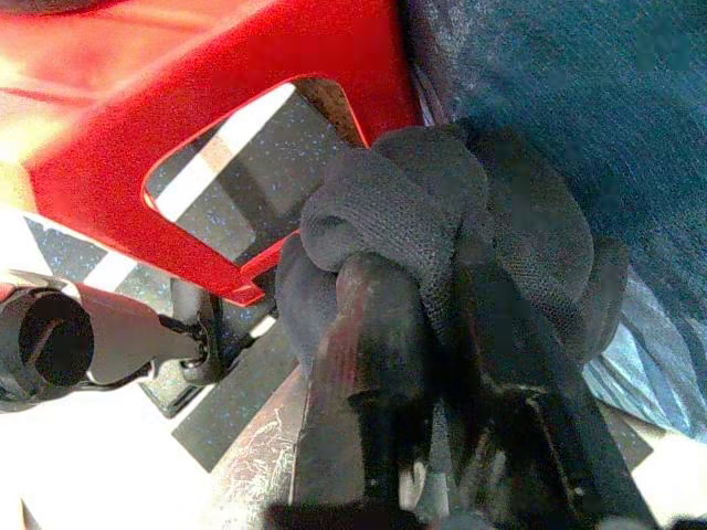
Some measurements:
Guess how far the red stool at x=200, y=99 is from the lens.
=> About 0.266 m from the camera.
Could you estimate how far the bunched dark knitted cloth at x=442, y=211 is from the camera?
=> 0.085 m from the camera.
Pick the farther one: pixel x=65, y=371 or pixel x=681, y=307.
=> Pixel x=65, y=371.
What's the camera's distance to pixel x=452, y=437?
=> The camera is 0.070 m from pixel x=452, y=437.
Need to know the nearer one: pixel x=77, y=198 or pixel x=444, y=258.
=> That would be pixel x=444, y=258.
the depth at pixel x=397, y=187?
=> About 0.086 m from the camera.
